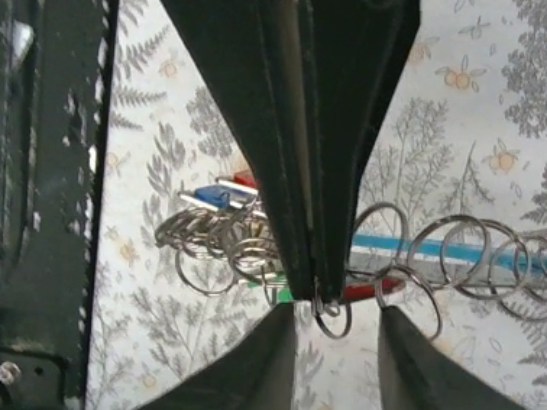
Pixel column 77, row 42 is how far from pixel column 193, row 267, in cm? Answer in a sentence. The vector from pixel column 193, row 267 to pixel column 77, row 42 has a length of 16.8 centimetres.
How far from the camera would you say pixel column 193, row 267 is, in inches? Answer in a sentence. The distance between the lens and pixel column 193, row 267 is 15.9 inches.
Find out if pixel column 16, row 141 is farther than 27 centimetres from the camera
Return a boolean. True
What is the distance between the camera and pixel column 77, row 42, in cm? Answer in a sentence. Pixel column 77, row 42 has a depth from the camera of 40.0 centimetres.
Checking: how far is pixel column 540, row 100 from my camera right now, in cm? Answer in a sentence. Pixel column 540, row 100 lies at roughly 36.3 centimetres from the camera.
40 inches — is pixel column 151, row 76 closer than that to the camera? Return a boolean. True
